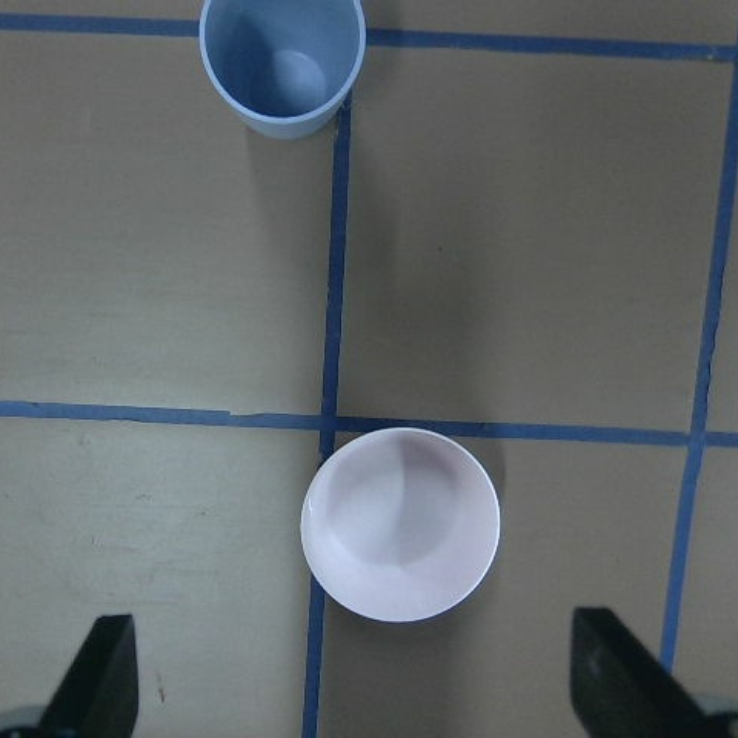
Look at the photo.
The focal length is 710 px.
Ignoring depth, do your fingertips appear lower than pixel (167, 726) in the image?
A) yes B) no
B) no
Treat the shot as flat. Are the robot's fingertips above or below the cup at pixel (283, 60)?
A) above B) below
B) below
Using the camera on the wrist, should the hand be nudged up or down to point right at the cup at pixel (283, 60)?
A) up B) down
A) up
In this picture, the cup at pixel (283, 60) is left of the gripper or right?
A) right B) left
B) left
